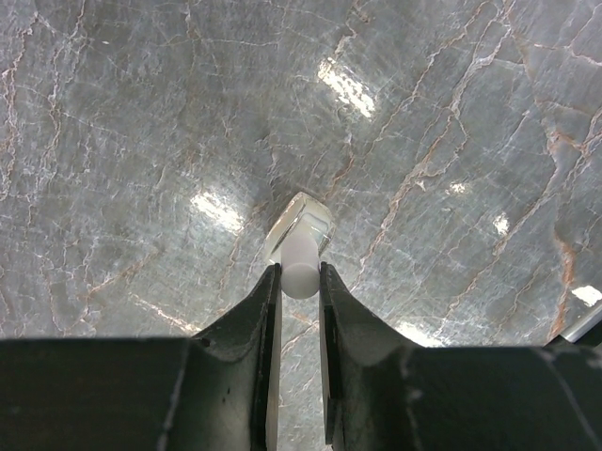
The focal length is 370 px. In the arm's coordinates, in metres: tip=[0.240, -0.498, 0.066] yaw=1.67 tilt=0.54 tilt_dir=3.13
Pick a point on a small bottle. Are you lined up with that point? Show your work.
Small bottle: at (303, 224)
Going straight down, the gripper lands at: (302, 272)
Gap right in the picture ≈ 0.004 m
Gap up in the picture ≈ 0.006 m
Picture right, in the arm's axes = (cos(yaw), sin(yaw)) = (cos(1.67), sin(1.67)) = (-0.099, 0.995)
Picture up, in the arm's axes = (-sin(yaw), cos(yaw)) = (-0.995, -0.099)
Move = gap right × picture right + gap up × picture up = 0.004 × (-0.099, 0.995) + 0.006 × (-0.995, -0.099) = (-0.006, 0.003) m
Target = tip + move = (0.240, -0.498) + (-0.006, 0.003) = (0.234, -0.495) m
Length of the move = √((-0.006)² + 0.003²) = 0.007 m
Lined up (within 0.02 m)? 0.007 < 0.02, so yes
